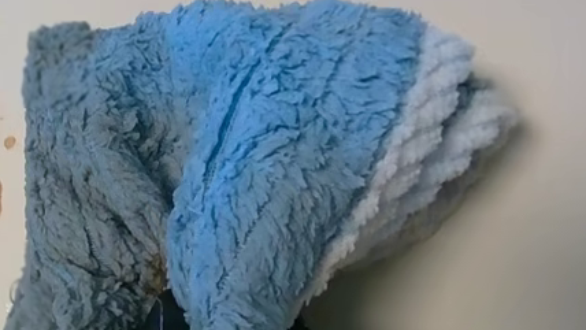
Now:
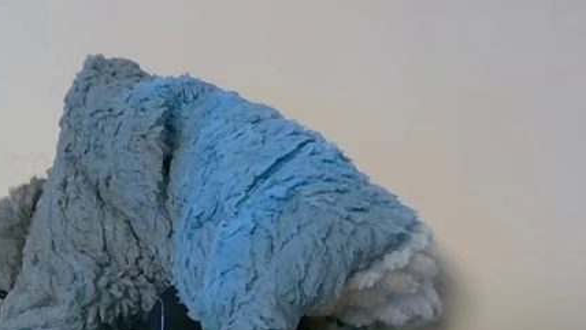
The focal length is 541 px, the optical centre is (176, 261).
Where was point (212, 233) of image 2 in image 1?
moved
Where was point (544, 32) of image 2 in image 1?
out of view
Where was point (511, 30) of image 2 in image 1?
out of view
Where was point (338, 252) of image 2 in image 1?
moved
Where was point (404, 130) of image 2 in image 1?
out of view
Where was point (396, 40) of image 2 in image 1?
out of view
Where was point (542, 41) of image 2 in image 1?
out of view
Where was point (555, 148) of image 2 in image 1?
out of view
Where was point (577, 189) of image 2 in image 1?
out of view
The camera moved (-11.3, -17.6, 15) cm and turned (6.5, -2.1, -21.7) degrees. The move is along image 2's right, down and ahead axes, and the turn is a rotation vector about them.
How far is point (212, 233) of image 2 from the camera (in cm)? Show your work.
In image 1: it moved, so can't triangulate
Estimated depth ≈ 10.2 cm
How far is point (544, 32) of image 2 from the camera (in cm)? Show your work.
In image 1: out of view, so can't triangulate
Estimated depth ≈ 14.5 cm
